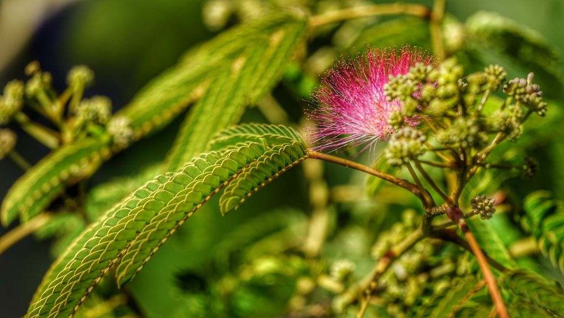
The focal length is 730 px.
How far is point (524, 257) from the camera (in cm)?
34.3
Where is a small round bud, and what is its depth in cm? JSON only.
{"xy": [463, 134], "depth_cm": 22.0}
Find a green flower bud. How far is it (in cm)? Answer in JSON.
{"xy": [405, 146], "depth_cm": 22.1}
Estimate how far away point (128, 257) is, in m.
0.232
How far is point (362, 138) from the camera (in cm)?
26.1
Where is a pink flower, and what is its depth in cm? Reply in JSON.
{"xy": [360, 98], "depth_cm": 25.2}
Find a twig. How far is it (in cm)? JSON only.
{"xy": [367, 170], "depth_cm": 23.4}
